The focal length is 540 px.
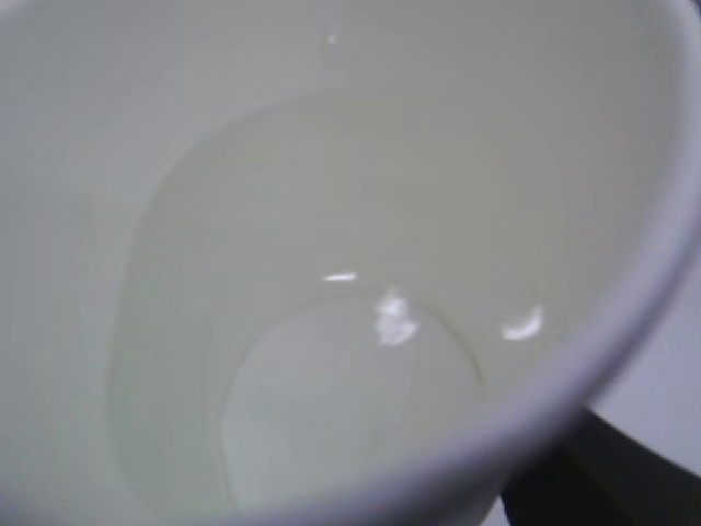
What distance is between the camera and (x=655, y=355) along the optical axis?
0.958ft

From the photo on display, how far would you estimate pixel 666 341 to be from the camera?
0.30 metres

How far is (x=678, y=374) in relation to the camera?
282 mm

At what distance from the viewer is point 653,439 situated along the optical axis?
0.865 ft
